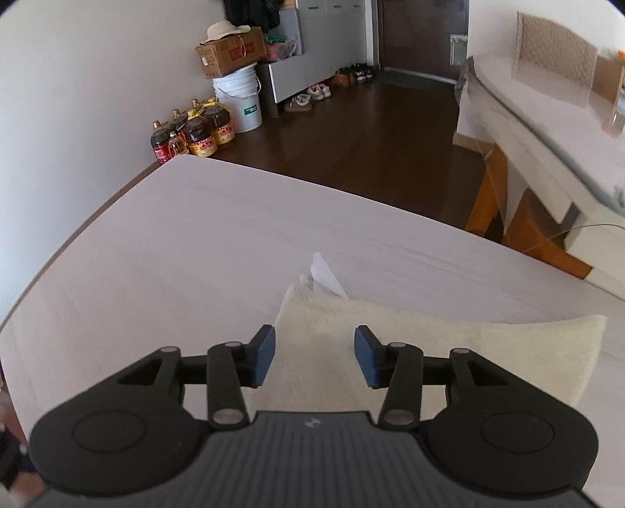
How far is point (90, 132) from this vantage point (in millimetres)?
1114

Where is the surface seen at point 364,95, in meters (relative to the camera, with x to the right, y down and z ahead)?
(0.432, -1.435, 2.145)

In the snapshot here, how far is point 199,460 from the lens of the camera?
0.137 ft

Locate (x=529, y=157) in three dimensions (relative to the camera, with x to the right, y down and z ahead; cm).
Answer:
(21.3, -10.6, 21.5)

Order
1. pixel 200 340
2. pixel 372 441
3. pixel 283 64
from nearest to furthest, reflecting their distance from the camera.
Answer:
pixel 372 441
pixel 200 340
pixel 283 64

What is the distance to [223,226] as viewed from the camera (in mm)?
297

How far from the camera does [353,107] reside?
1975mm

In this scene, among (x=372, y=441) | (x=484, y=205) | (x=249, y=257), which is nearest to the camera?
(x=372, y=441)

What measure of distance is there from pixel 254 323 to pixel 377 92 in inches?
100.91

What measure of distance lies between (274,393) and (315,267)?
0.113 m

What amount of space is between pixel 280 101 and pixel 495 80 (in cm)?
193.0

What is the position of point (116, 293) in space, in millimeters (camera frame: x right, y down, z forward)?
(-205, 30, 252)

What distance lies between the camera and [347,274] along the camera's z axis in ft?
0.805

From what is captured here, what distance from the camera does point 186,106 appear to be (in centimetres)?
156.3

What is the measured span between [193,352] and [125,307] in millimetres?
98

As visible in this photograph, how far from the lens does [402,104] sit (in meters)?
1.990

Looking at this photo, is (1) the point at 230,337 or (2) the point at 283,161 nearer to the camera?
(1) the point at 230,337

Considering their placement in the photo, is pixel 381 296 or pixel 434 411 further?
pixel 381 296

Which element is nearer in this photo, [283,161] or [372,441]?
[372,441]

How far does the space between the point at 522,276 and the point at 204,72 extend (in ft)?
6.492

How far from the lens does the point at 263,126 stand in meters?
1.863

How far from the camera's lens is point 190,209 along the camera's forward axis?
323mm

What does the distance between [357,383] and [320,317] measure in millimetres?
60
